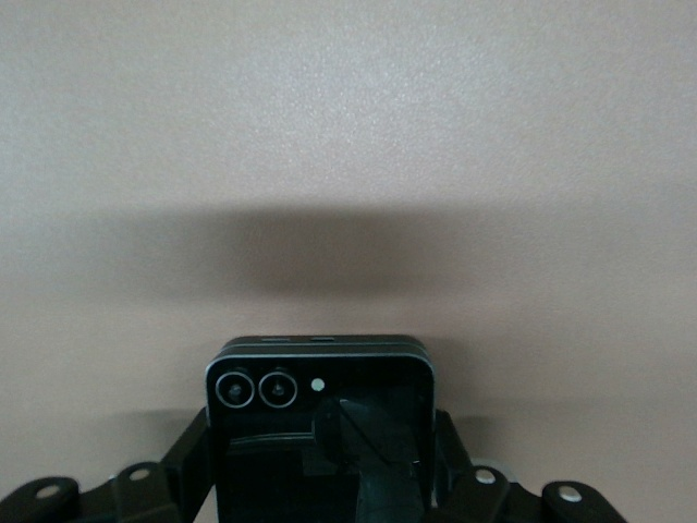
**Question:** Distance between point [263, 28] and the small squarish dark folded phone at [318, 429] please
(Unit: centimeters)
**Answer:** about 12.2 cm

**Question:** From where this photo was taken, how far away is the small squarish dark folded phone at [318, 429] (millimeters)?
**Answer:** about 131 mm

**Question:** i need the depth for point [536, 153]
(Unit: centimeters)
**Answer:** about 13.0 cm

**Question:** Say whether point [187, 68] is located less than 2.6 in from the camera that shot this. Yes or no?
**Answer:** no

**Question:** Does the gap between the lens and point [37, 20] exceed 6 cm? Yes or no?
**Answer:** yes

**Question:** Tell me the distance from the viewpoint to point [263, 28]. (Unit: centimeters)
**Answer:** about 12.3 cm

